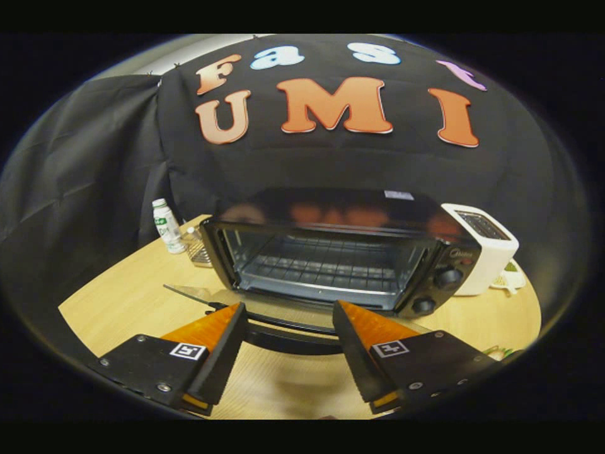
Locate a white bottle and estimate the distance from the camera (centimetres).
(166,226), 49.4 centimeters
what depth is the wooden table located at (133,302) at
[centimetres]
Roughly 33.8 centimeters from the viewpoint.
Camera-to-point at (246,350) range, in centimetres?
It's 25.0 centimeters away.
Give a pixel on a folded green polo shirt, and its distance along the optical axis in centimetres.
I'd need a view that shows the folded green polo shirt, and this one doesn't.
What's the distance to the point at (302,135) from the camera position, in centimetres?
Approximately 64.6 centimeters.
